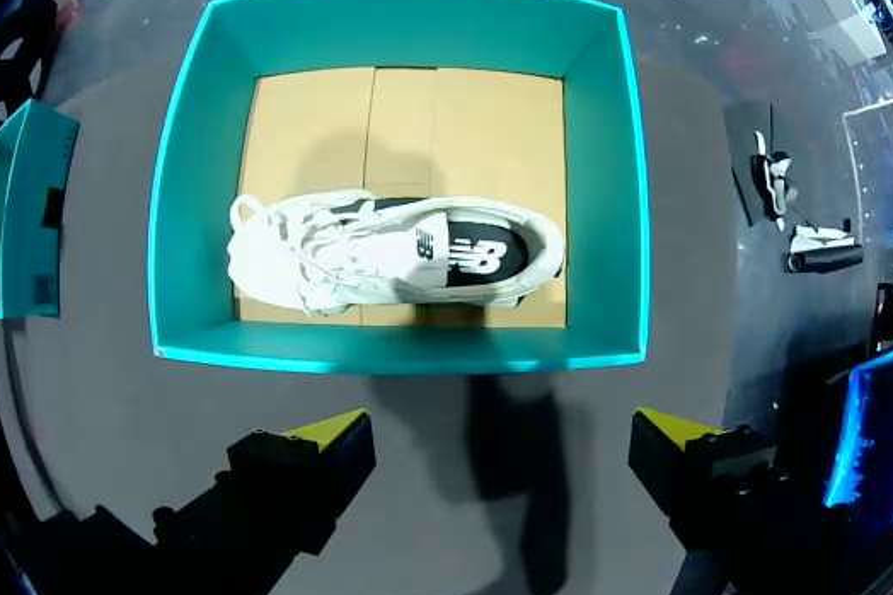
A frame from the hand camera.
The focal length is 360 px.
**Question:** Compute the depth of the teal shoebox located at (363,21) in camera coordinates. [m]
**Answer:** 0.243 m

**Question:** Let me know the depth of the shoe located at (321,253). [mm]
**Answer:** 246 mm

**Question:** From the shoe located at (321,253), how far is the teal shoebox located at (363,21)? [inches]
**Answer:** 8.4 in

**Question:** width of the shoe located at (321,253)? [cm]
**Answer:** 7.3 cm

